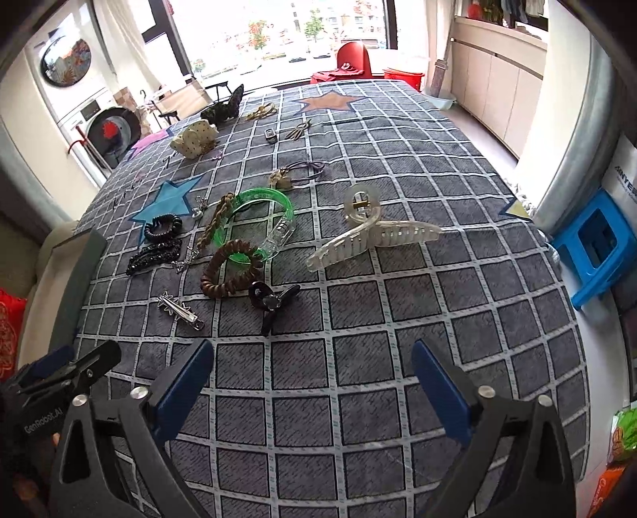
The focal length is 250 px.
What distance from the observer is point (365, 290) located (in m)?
0.175

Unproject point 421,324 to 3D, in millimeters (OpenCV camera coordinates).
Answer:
(76, 36, 154)

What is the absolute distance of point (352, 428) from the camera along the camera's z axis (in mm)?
127

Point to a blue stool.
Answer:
[597,247]

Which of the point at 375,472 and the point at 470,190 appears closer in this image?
the point at 375,472

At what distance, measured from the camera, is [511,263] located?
16.1cm

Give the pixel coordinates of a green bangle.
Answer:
[259, 223]

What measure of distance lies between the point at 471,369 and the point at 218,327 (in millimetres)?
187

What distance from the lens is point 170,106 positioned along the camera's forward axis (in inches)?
47.37

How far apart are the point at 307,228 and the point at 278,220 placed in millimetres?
31

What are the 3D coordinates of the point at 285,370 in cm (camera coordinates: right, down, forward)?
(-1.7, 6.5, 15.4)

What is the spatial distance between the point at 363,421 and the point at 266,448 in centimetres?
6.4

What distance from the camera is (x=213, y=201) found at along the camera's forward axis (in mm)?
260

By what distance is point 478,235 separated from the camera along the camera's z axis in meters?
0.182

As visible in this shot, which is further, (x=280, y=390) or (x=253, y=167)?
(x=253, y=167)

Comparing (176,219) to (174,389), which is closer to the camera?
(174,389)

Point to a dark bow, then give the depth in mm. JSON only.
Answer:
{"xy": [225, 108], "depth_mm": 372}

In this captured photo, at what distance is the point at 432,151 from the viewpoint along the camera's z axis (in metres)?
0.255

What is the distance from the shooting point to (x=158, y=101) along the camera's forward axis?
113.8cm

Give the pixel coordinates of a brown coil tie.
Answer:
(231, 269)

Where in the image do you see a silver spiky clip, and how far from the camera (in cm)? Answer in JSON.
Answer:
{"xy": [178, 311], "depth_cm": 18.2}

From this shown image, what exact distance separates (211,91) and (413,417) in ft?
6.826
